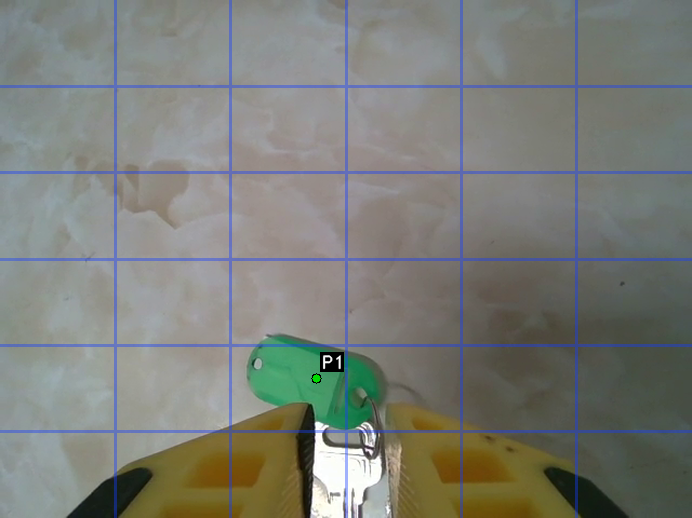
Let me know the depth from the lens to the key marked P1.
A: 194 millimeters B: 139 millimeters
B: 139 millimeters
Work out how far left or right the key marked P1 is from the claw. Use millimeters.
Left by 10 millimeters
